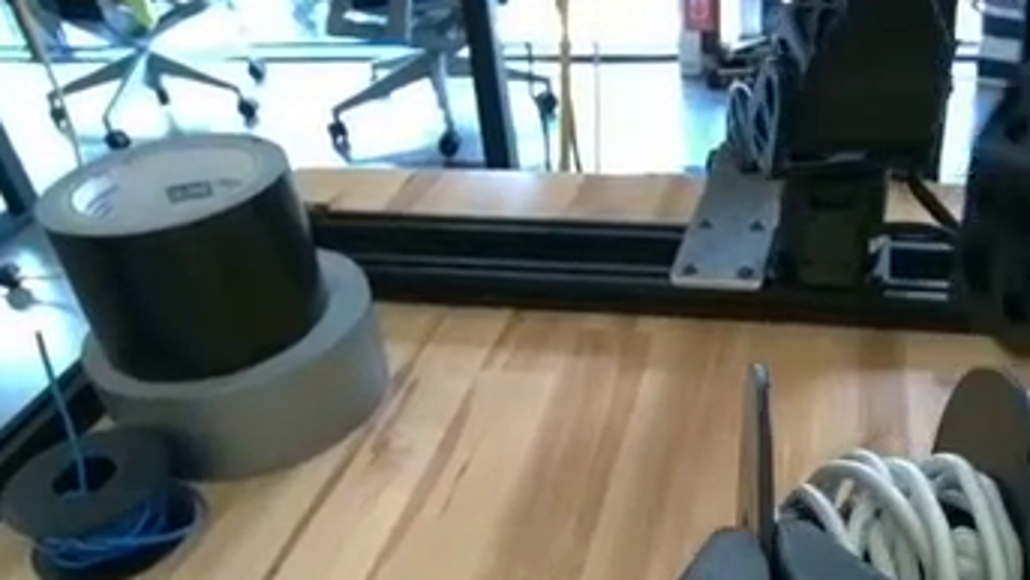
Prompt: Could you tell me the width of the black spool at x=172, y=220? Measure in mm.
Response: Somewhere near 101 millimetres.

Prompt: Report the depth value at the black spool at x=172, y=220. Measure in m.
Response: Looks like 0.399 metres.

